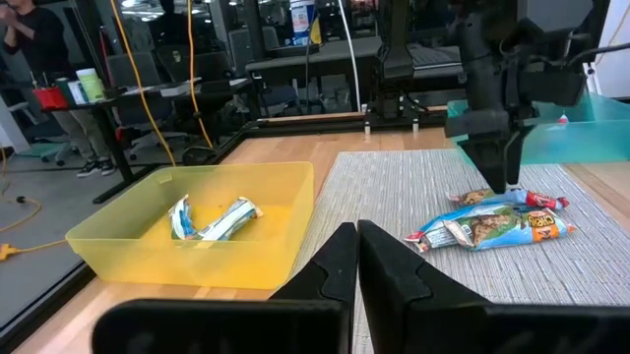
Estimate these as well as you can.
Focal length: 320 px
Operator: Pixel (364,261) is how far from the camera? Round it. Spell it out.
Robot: three inches
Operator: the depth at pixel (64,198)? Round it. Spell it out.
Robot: one hundred seven inches
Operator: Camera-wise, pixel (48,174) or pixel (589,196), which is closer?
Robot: pixel (589,196)
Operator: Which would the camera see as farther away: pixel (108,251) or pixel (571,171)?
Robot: pixel (571,171)
